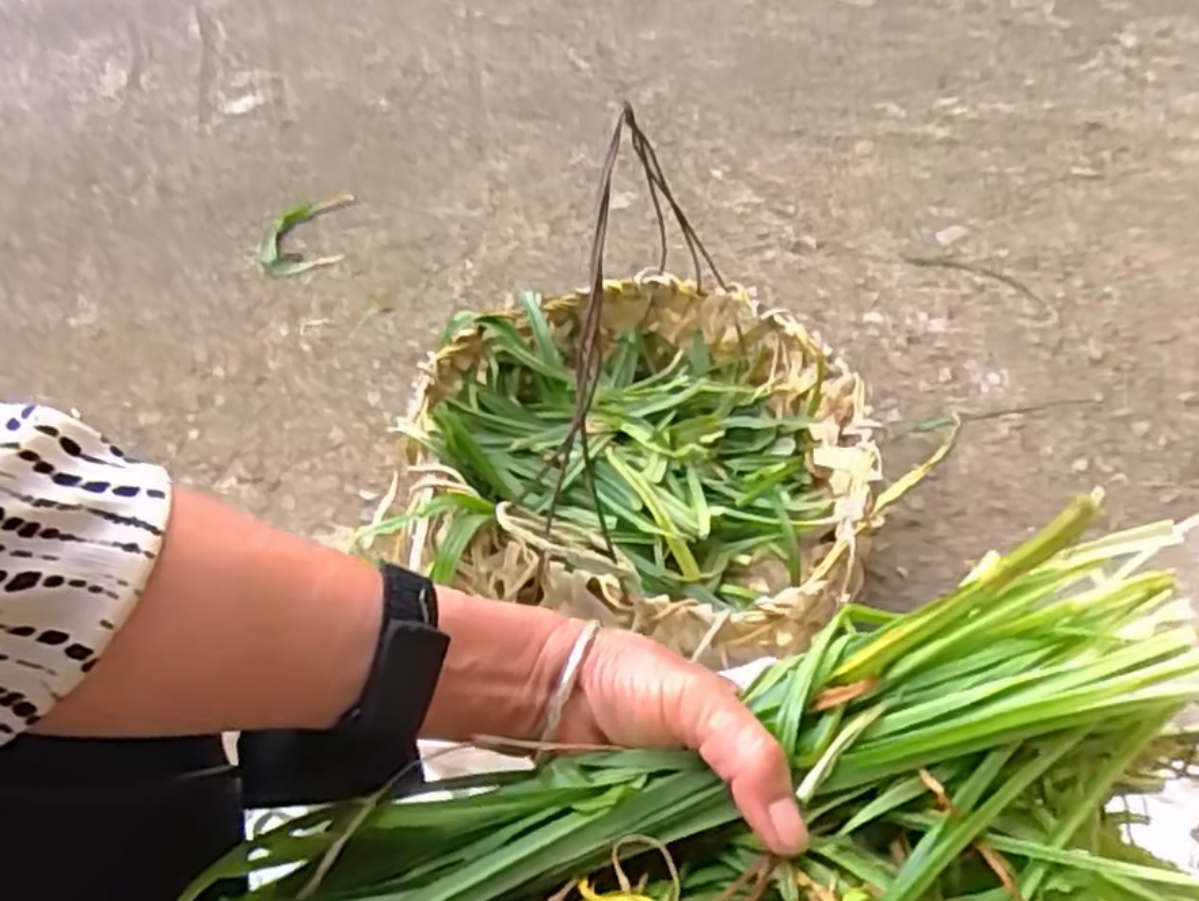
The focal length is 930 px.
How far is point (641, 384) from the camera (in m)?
0.808
